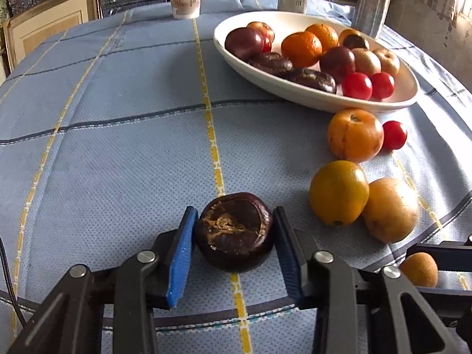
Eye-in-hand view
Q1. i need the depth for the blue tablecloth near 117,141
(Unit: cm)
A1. Roughly 17.5cm from the viewpoint.

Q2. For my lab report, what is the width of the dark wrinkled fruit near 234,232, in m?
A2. That'd be about 0.038m.

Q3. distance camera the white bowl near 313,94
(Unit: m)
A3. I'd estimate 0.164m.

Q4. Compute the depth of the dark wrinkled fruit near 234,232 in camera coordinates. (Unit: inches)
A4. 4.1in from the camera.

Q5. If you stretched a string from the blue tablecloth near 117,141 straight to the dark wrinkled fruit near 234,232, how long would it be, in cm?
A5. Around 12.9cm.

